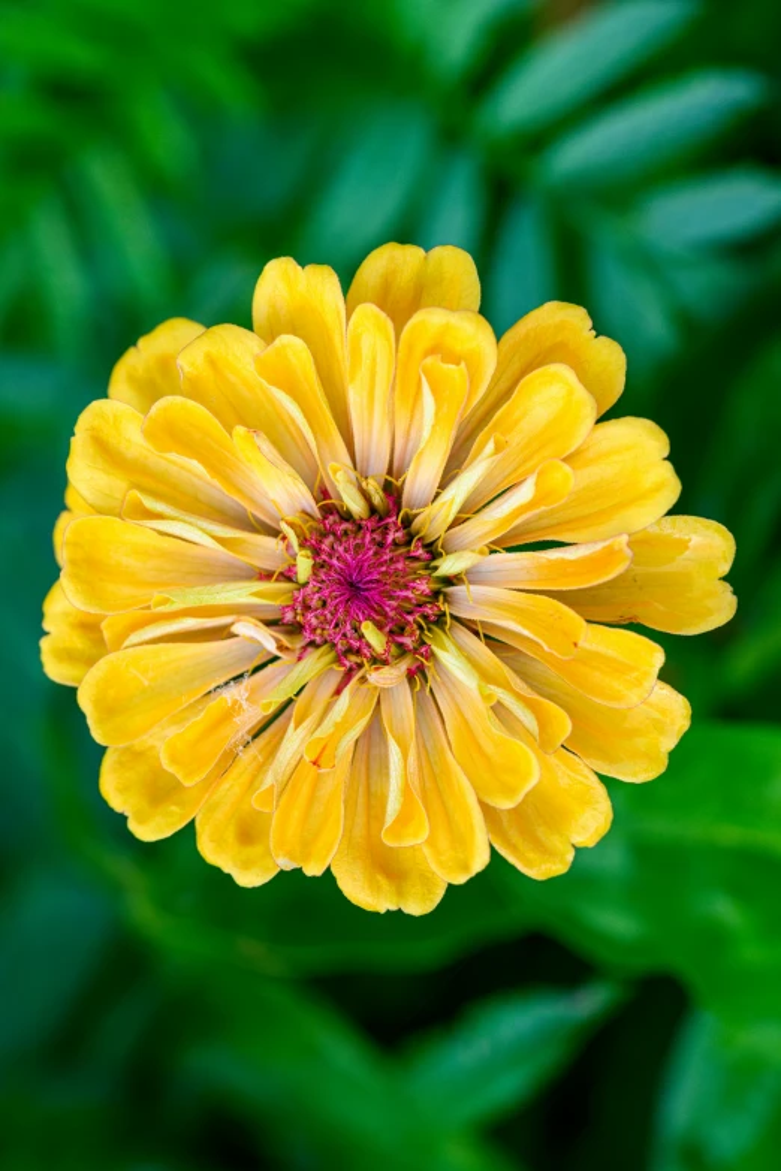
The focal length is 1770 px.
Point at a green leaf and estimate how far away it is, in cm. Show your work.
Pixel: (651, 129)
Edge pixels: (543, 177), (762, 81)
Span in the image = sqrt((762 - 543)^2 + (177 - 81)^2) = 239 px
True span ≈ 3.1 cm
Distance from the camera = focal length * true span / span in the image = 1770 * 3.1 / 239 = 23.0 cm
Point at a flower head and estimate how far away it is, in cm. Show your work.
Pixel: (377, 585)
Edge pixels: (60, 549), (730, 615)
Span in the image = sqrt((730 - 60)^2 + (615 - 549)^2) = 673 px
True span ≈ 6.9 cm
Distance from the camera = focal length * true span / span in the image = 1770 * 6.9 / 673 = 18.1 cm
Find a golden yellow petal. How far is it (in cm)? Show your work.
Pixel: (368, 848)
Edge pixels: (361, 736), (395, 910)
Span in the image = sqrt((395 - 361)^2 + (910 - 736)^2) = 177 px
True span ≈ 1.8 cm
Distance from the camera = focal length * true span / span in the image = 1770 * 1.8 / 177 = 18.0 cm
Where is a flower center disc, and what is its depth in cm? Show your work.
Pixel: (365, 589)
Edge pixels: (334, 509), (382, 663)
Span in the image = sqrt((382 - 334)^2 + (663 - 509)^2) = 161 px
True span ≈ 1.8 cm
Distance from the camera = focal length * true span / span in the image = 1770 * 1.8 / 161 = 19.8 cm
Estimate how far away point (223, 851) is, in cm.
17.9
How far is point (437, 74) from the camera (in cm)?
24.4
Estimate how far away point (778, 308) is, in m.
0.251
